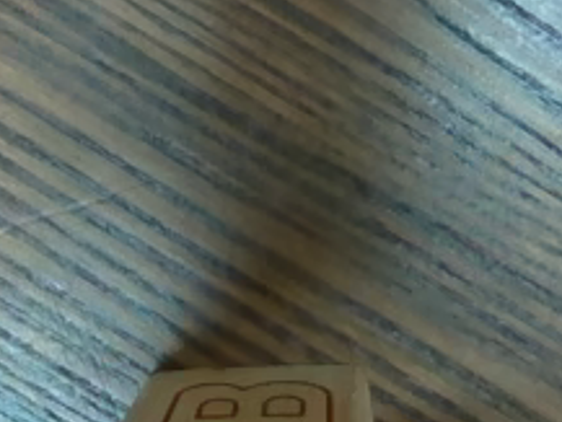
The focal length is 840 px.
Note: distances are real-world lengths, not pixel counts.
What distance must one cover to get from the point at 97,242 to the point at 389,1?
0.157 feet

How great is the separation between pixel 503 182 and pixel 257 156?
0.031 metres

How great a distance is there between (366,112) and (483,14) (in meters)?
0.018

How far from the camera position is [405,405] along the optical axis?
0.364 ft

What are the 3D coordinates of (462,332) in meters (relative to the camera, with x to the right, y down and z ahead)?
(0.023, 0.016, 0.109)

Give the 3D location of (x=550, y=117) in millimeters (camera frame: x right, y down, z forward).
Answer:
(33, -11, 104)

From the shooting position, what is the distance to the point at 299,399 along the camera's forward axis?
10.0cm

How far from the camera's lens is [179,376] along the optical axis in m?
0.109

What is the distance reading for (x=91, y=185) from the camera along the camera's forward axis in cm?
10.9

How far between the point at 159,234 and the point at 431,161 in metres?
0.036

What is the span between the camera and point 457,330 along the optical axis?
10.9 cm

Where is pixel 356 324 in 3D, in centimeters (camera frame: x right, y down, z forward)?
(1.0, 1.5, 11.0)

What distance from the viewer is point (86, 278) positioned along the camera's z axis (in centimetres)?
11.1

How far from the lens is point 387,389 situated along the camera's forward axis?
11.1cm

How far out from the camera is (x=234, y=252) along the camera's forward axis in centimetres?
10.9

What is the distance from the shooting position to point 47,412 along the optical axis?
0.374 ft

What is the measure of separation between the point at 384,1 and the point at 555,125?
0.026 metres
